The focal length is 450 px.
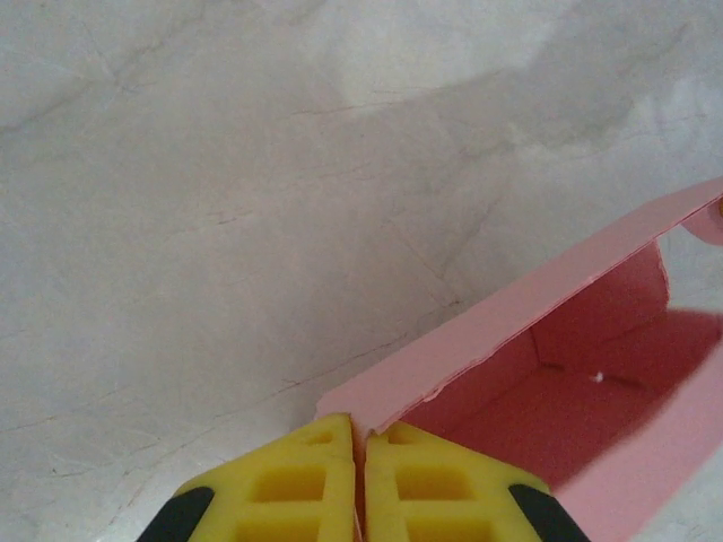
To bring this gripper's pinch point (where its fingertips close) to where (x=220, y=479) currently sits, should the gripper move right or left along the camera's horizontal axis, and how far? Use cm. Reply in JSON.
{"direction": "left", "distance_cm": 2.1}

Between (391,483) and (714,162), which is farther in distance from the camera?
(714,162)

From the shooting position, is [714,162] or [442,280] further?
[714,162]

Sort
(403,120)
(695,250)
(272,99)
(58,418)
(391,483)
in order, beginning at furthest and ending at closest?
(695,250) → (403,120) → (272,99) → (58,418) → (391,483)

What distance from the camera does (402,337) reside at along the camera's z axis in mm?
227

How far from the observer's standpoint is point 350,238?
219mm

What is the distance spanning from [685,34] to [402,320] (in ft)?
1.057

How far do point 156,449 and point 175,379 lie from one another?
0.029 meters

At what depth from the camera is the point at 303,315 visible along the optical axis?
0.208 metres

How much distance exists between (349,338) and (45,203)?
0.139 meters

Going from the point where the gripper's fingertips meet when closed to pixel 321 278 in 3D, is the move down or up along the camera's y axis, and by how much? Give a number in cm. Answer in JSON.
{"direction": "up", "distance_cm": 3.2}

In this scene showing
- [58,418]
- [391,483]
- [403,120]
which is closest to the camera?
[391,483]

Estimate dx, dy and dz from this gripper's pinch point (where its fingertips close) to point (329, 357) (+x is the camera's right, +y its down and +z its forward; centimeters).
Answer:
(-1.3, 0.5, 11.8)

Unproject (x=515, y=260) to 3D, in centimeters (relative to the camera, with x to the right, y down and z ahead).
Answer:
(9.3, -0.7, 25.8)

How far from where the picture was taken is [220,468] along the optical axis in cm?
6.9

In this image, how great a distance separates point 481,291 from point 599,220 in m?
0.106

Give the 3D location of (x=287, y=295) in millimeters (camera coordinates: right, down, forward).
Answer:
(-31, 11, 205)

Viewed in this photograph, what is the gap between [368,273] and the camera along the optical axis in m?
0.222

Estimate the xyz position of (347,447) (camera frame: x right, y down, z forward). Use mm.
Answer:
(-1, 29, 74)

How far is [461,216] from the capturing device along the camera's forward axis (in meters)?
0.245

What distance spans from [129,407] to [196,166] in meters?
0.104

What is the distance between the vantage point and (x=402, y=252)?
230mm

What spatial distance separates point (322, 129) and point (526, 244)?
13.7 cm

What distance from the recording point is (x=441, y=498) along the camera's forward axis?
7.2cm

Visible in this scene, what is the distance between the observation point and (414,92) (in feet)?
0.781

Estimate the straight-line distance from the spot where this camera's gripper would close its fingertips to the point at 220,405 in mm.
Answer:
117

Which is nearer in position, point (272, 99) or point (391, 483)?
point (391, 483)
